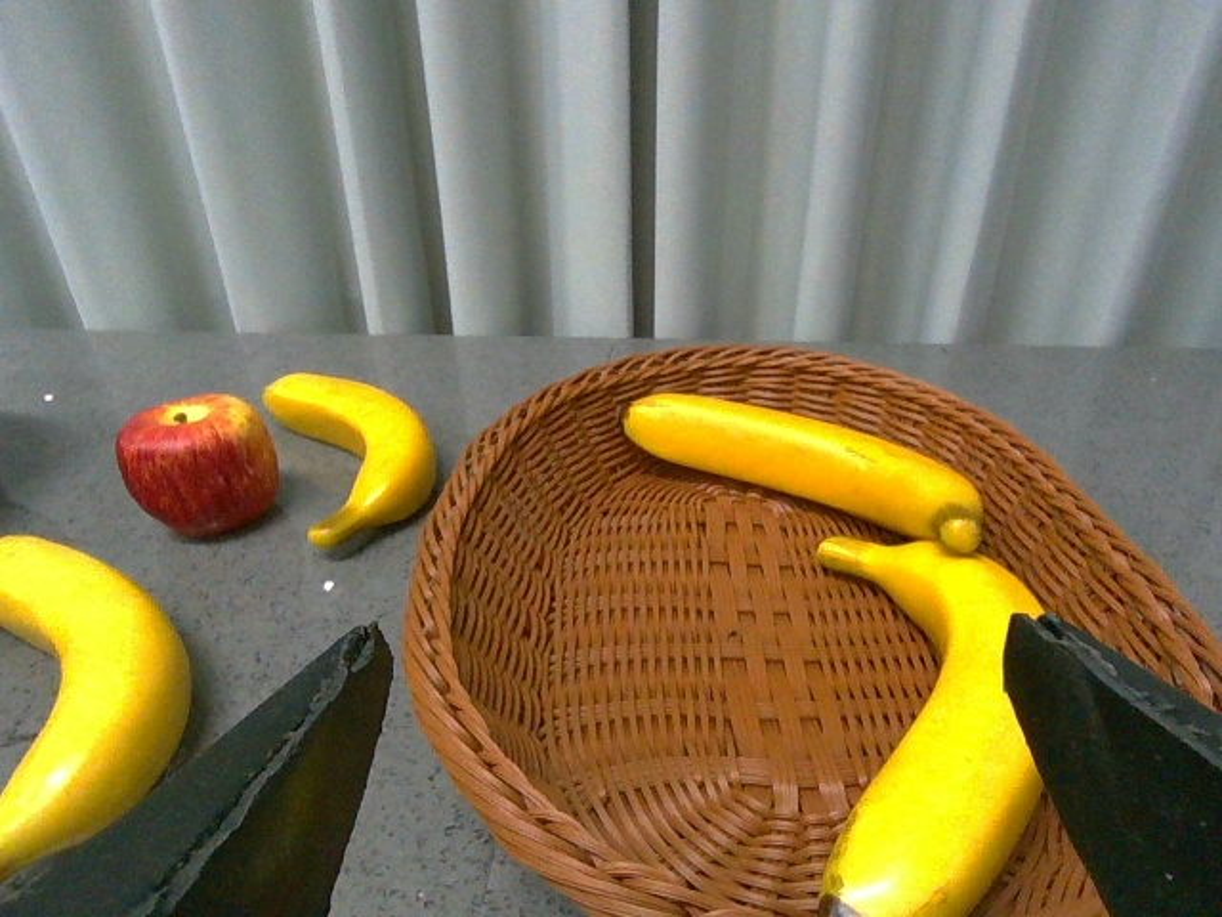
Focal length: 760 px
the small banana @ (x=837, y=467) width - 4 centimeters
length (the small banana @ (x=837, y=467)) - 18 centimeters
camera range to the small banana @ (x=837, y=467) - 36 centimeters
